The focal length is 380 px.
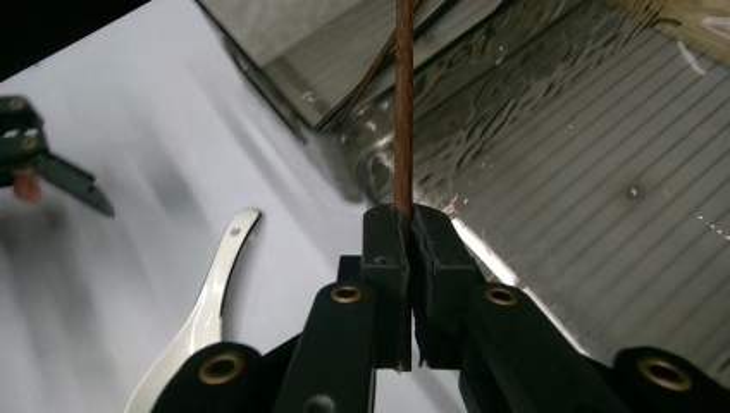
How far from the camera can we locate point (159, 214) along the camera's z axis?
0.831ft

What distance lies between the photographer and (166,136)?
28.3 centimetres

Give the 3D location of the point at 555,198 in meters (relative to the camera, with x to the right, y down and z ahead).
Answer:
(0.109, -0.004, 0.213)

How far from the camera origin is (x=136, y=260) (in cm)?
24.0

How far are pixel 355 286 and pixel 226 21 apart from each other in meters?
0.251

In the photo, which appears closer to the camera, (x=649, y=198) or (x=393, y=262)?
(x=393, y=262)

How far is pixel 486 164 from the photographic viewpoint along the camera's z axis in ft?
0.752

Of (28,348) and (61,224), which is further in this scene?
(61,224)

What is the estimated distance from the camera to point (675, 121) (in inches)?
8.75

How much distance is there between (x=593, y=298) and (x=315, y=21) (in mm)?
272

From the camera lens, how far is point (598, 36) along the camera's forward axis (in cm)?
24.9

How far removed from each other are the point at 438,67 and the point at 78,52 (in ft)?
1.152

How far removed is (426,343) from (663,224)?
0.627 feet

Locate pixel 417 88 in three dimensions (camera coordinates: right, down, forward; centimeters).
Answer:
(2.5, -5.6, 17.8)

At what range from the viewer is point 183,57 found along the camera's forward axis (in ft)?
1.047

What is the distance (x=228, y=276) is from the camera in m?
0.209

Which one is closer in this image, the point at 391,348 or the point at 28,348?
the point at 391,348
